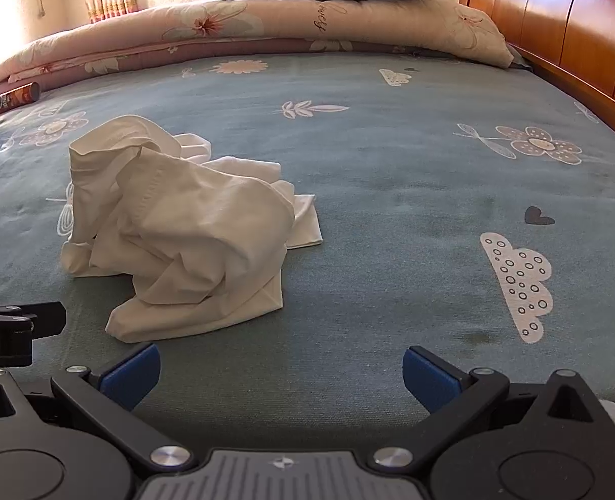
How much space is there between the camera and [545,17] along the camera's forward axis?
2.693ft

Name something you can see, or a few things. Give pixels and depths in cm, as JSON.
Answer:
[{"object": "bare sheet", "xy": [397, 195], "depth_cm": 41.1}]

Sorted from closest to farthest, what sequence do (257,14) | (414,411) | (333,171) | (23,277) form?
1. (414,411)
2. (23,277)
3. (333,171)
4. (257,14)

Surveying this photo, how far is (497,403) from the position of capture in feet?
0.26

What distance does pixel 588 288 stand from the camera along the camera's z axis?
29.5 centimetres

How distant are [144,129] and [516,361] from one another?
33.4cm

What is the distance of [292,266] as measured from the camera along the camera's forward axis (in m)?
0.33

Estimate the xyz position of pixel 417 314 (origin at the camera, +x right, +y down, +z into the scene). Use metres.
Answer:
(0.088, 0.050, 0.289)

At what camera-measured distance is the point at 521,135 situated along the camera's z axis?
554 mm

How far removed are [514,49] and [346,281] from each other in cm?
116.4

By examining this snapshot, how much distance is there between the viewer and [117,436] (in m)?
0.06

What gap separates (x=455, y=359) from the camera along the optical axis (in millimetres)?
257

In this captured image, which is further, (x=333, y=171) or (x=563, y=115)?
(x=563, y=115)

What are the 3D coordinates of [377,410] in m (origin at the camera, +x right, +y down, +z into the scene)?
(0.047, 0.105, 0.232)

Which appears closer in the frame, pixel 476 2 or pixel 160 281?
pixel 160 281

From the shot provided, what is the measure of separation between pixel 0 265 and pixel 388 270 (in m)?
0.43

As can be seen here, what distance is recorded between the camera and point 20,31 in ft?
5.25

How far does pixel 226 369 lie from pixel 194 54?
3.414ft
